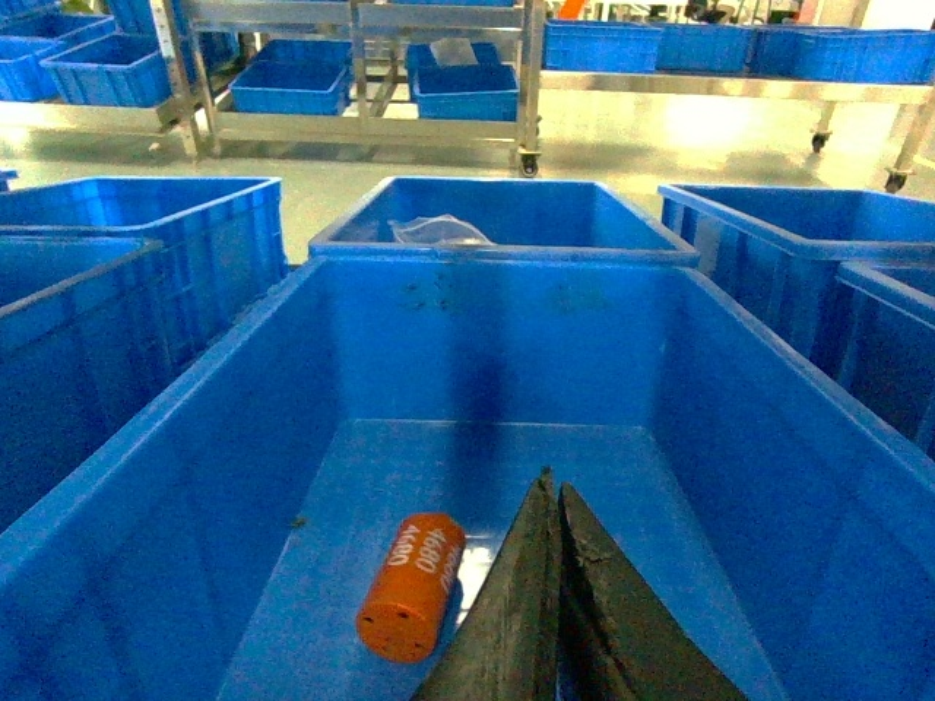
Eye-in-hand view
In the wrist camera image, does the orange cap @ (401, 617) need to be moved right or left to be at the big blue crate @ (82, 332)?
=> left
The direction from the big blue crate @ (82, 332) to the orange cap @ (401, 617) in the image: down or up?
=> down
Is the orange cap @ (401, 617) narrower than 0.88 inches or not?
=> no
